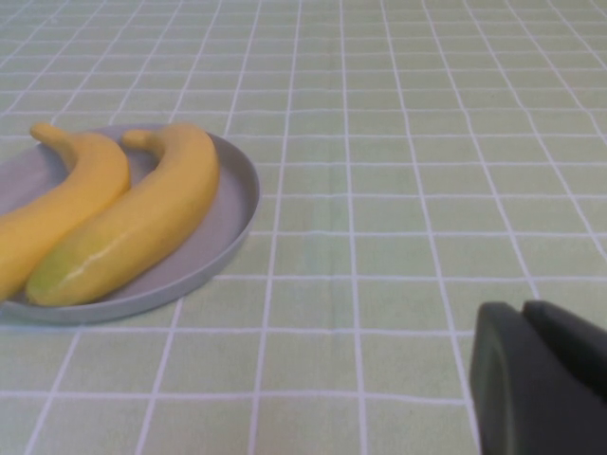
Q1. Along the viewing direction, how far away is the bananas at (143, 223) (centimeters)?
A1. 30.9 centimeters

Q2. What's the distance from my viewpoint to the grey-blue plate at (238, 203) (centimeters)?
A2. 38.0 centimeters

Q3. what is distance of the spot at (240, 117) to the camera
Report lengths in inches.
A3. 18.8 inches

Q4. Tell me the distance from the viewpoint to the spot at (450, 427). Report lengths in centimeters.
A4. 26.2 centimeters

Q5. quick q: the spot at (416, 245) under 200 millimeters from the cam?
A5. no

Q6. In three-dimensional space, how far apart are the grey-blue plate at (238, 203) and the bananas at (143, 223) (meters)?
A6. 0.084 meters

